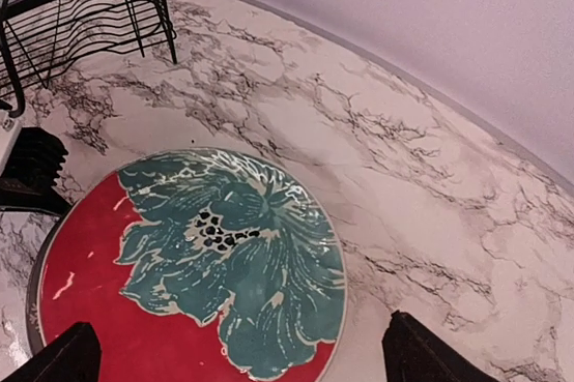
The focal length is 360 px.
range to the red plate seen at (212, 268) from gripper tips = 15.0 centimetres
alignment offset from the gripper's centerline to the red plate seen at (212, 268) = left 1.8 centimetres, down 8.6 centimetres
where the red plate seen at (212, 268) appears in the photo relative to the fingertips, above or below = above
